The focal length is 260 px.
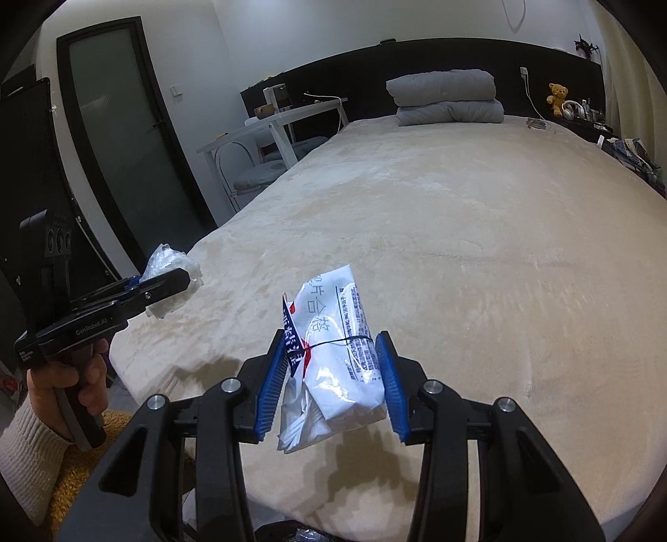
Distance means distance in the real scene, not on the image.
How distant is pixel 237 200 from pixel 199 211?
1.263 feet

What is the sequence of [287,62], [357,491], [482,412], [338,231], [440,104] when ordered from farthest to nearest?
[287,62]
[440,104]
[338,231]
[357,491]
[482,412]

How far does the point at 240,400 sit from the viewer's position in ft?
0.237

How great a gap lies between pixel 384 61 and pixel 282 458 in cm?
202.3

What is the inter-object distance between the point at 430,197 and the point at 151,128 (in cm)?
172.7

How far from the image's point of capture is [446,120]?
1.083 metres

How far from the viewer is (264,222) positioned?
527mm

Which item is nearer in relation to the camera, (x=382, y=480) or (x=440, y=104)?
(x=382, y=480)

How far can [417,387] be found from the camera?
3.06 inches

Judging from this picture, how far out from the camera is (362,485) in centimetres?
15.3

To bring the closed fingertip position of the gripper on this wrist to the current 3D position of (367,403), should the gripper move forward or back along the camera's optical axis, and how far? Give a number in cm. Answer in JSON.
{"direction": "back", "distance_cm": 4.3}

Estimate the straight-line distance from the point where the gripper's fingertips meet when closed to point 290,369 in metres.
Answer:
0.031

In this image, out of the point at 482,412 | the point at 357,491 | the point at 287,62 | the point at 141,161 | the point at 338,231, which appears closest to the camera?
the point at 482,412

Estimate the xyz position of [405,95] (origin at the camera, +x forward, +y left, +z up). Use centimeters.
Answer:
(109.3, -40.8, 98.6)

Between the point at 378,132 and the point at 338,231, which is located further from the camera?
the point at 378,132

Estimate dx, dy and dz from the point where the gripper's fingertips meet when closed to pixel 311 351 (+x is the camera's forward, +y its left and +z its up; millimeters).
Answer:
(-26, 9, 6)

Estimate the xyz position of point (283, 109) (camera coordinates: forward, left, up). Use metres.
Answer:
(1.422, 0.309, 1.112)

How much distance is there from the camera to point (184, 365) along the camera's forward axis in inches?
11.26

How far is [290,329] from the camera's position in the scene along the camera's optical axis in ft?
0.360

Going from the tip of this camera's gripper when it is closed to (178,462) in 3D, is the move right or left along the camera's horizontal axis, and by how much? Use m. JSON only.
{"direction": "left", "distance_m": 0.048}

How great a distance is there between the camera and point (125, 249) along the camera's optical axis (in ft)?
3.758

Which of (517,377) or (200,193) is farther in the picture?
(200,193)

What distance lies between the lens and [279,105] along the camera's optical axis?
57.69 inches

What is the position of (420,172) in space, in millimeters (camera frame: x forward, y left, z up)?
(547, -213, 248)

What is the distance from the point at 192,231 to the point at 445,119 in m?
1.744

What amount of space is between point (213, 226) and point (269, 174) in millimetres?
696

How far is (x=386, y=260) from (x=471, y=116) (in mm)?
1257
